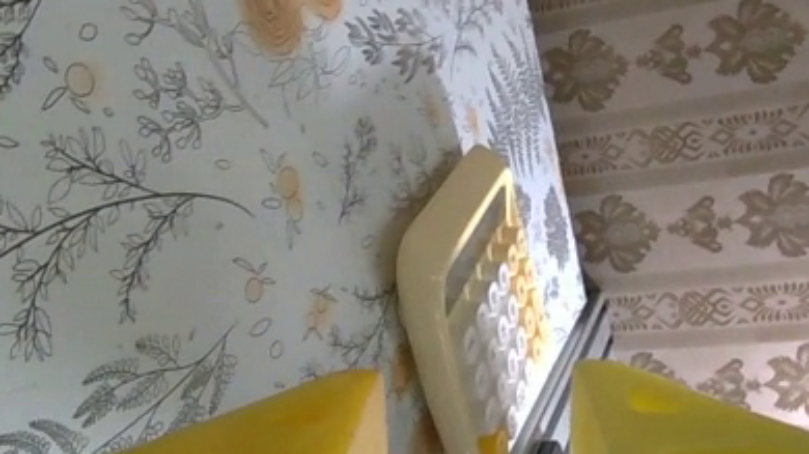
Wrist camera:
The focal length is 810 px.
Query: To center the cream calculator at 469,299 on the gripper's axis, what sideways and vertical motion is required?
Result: 0.1 cm left, then 16.2 cm down.
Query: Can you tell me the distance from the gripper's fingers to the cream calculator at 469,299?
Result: Approx. 27.2 cm.
